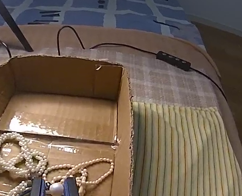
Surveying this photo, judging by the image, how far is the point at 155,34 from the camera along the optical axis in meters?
0.512

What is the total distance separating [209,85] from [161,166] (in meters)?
0.209

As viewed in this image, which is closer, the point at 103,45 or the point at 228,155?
the point at 228,155

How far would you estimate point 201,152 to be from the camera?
0.874ft

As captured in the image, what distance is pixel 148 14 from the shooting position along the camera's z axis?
655mm

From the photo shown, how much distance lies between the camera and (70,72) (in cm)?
28.8

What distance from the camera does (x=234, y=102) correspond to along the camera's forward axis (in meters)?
0.944

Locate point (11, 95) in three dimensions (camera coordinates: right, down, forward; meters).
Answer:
(-0.157, -0.007, 0.290)

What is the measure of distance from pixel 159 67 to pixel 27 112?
0.247 metres

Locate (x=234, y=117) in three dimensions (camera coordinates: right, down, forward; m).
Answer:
(0.508, 0.063, 0.870)

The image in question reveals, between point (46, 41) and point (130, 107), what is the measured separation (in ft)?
0.972

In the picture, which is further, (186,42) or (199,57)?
(186,42)

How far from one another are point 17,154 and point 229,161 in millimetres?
273

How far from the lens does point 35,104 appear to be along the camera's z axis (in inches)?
11.24

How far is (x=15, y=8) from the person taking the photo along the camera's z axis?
0.608 m

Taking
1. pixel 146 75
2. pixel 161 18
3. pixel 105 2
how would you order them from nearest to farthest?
pixel 146 75, pixel 161 18, pixel 105 2

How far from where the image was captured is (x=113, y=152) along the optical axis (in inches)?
9.87
